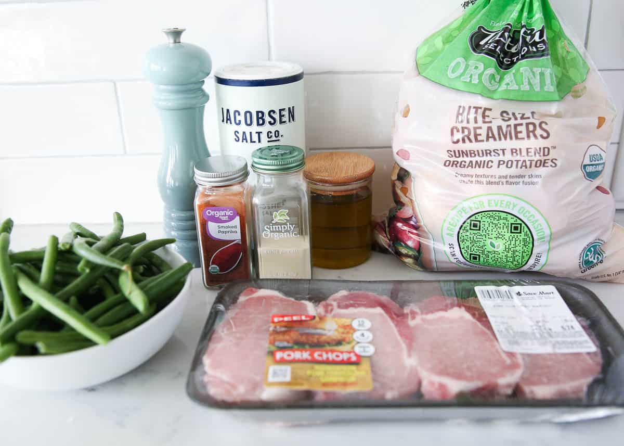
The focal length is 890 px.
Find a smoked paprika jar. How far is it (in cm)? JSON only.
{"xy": [222, 219], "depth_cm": 76.1}
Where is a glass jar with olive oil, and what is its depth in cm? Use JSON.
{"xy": [340, 208], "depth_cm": 80.9}
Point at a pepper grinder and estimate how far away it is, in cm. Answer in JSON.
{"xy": [179, 131], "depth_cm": 79.8}
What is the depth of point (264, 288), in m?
0.761
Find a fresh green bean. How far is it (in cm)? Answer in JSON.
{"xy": [77, 336], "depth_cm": 64.4}
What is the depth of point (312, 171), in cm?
80.9
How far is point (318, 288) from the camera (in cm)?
76.1
